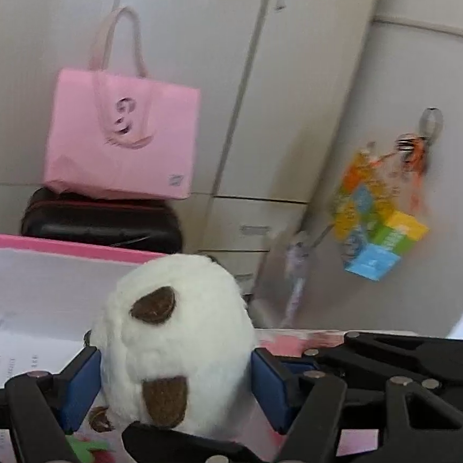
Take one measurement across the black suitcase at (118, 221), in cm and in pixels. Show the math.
Actual span ~ 34.3 cm
Edge pixels: (25, 210), (180, 229)
Span in pixels = sqrt((180 - 25)**2 + (229 - 210)**2) = 156 px
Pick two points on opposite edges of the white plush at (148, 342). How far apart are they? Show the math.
Actual span ~ 6.2 cm
Edge pixels: (89, 340), (253, 348)
Span in pixels = sqrt((253 - 89)**2 + (348 - 340)**2) = 164 px
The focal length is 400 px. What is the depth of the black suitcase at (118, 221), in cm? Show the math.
Depth = focal length * actual span / span in pixels = 400 * 34.3 / 156 = 87.9 cm
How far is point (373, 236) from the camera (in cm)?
79.5
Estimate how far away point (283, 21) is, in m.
0.85
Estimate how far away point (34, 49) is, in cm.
74.5
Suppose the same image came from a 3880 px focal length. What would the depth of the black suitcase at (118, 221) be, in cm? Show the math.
Depth = focal length * actual span / span in pixels = 3880 * 34.3 / 156 = 853.1 cm
